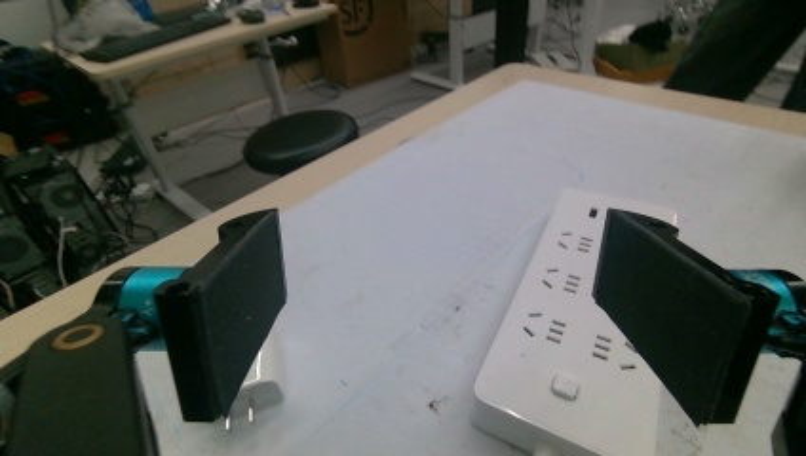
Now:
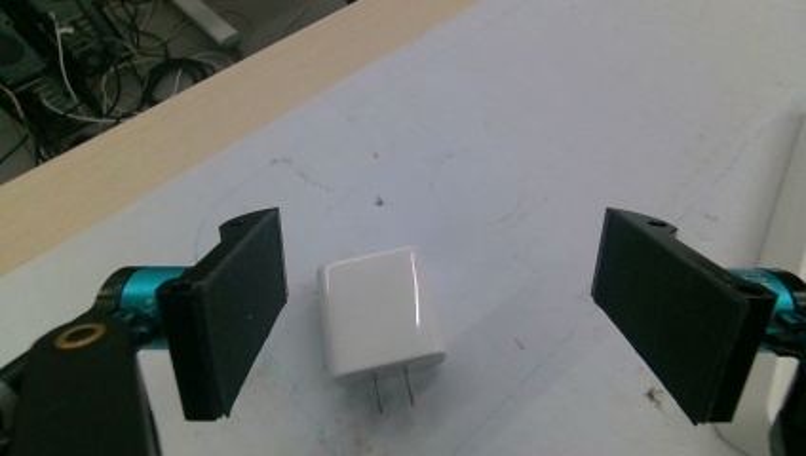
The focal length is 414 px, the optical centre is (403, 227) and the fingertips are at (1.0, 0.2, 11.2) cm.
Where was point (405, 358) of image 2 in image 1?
[246, 386]
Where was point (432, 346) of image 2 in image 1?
[265, 376]
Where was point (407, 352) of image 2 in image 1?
[247, 381]
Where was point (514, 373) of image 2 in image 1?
[336, 402]
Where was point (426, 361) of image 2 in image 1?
[267, 395]
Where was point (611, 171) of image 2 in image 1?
[425, 266]
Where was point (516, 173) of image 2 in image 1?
[359, 274]
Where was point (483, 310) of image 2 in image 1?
[322, 363]
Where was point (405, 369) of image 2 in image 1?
[252, 402]
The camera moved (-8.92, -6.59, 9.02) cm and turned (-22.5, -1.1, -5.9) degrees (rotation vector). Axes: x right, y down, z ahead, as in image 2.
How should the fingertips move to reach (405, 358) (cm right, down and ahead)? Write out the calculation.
Match in image 1: (246, 386)
Lens distortion: small
Without the rotation = (246, 386) rotated by (22.5, 1.1, 5.9) degrees = (258, 201)
Disparity in y = 201 - 358 = -157 px
Pixels from centre = 201 - 227 = -26 px
Depth = (focal length × move down - pixels from centre × move ahead) / disparity = (414 × (-6.59) - (-26) × 9.02) / (-157) = (-2728.26 - (-234.52)) / (-157) = -2493.74 / (-157) = 15.9 cm
Right of the camera = (x - centre x) × depth / focal length = (405 - 403) × 15.9 / 414 = 0.1 cm
Down from the camera = (y - centre y) × depth / focal length = (358 - 227) × 15.9 / 414 = 5.0 cm
From the fingertips = (right, down, depth) - fingertips = (0.1, 5.0, 15.9) - (1.0, 0.2, 11.2) = (-0.9, 4.8, 4.7) cm
Would closing now pinch that exact spot? no
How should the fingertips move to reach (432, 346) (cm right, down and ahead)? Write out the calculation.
Match in image 1: (265, 376)
Lens distortion: small
Without the rotation = (265, 376) rotated by (22.5, 1.1, 5.9) degrees = (275, 194)
Disparity in x = 275 - 432 = -157 px
Pixels from centre = 275 - 403 = -128 px
Depth = (focal length × move right - pixels from centre × move ahead) / disparity = (414 × (-8.92) - (-128) × 9.02) / (-157) = (-3692.88 - (-1154.56)) / (-157) = -2538.32 / (-157) = 16.2 cm
Right of the camera = (x - centre x) × depth / focal length = (432 - 403) × 16.2 / 414 = 1.1 cm
Down from the camera = (y - centre y) × depth / focal length = (346 - 227) × 16.2 / 414 = 4.7 cm
From the fingertips = (right, down, depth) - fingertips = (1.1, 4.7, 16.2) - (1.0, 0.2, 11.2) = (0.1, 4.5, 5.0) cm
Would closing now pinch that exact spot? no
